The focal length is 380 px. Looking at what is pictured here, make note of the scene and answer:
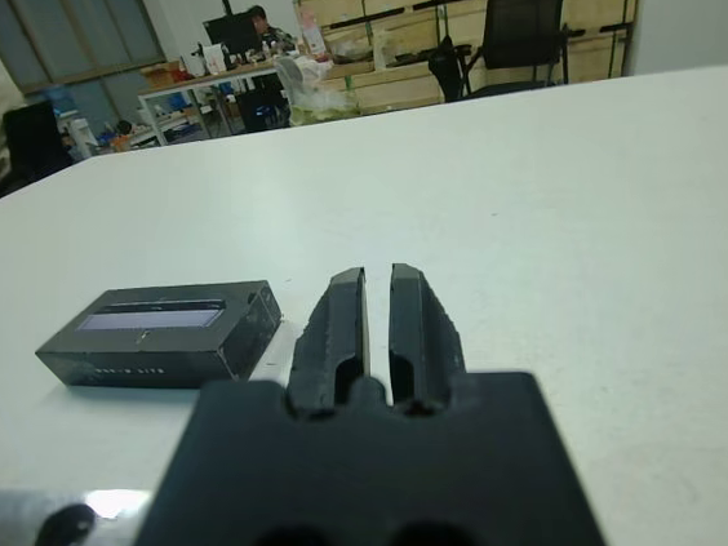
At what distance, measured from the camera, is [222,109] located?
3.980 m

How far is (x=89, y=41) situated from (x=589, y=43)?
4.639m

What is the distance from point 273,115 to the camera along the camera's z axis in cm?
382.9

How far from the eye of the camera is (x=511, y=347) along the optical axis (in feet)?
0.555

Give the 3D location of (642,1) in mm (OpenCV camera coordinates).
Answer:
(1414, -1381, 1915)

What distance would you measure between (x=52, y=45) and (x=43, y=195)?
176.84 inches

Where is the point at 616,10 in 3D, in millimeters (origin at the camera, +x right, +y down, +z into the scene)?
(1340, -1393, 2017)

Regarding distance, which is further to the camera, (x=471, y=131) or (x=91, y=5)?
(x=91, y=5)

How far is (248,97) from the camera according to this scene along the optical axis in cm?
384.7

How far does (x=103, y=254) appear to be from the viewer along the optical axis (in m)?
0.369

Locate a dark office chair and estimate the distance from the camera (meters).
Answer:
[522,31], 2.000 meters

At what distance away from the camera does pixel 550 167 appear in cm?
32.8

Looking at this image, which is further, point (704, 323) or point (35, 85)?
point (35, 85)

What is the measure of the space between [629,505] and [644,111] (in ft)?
1.421

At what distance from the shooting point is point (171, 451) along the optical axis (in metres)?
0.159

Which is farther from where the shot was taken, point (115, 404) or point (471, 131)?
point (471, 131)

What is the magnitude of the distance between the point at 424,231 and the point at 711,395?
0.185m

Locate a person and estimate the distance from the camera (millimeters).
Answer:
[263,26], 3740 millimeters

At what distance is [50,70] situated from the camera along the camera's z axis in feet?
12.475
